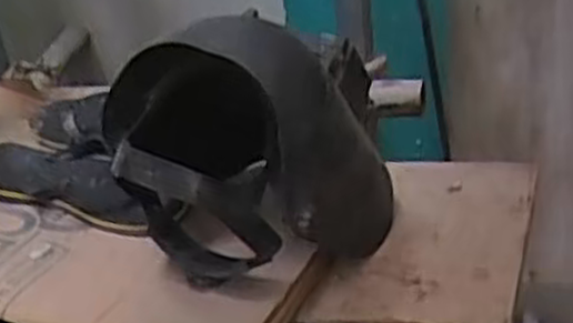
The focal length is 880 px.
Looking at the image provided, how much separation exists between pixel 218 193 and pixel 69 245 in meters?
0.27

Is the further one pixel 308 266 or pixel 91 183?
pixel 91 183

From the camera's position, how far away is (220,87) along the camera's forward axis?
74.8cm

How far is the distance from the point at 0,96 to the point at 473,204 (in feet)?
2.14

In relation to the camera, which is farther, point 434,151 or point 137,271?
point 434,151

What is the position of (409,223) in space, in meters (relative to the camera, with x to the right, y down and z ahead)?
(0.126, 0.064, 0.904)

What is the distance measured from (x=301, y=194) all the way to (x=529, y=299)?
1180 mm

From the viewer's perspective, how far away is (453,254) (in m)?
0.85

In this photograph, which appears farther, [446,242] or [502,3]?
[502,3]

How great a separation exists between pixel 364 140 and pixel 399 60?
60.3 centimetres

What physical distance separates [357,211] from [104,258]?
0.26 m

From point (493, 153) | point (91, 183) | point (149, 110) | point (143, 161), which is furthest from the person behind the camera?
point (493, 153)

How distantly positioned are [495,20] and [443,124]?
0.19 metres

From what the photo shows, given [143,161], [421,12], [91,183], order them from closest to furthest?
1. [143,161]
2. [91,183]
3. [421,12]

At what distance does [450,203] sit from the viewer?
3.048ft

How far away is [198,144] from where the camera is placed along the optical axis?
818 millimetres

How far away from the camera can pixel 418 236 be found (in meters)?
0.89

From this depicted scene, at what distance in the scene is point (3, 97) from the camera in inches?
46.98

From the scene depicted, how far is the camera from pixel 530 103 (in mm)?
1496

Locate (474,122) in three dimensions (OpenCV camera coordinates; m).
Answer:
(0.324, -0.067, 1.508)

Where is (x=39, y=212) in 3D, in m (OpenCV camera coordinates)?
(-0.258, 0.054, 0.939)

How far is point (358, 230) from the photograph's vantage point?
846 mm

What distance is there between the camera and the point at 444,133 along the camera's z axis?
1.50m
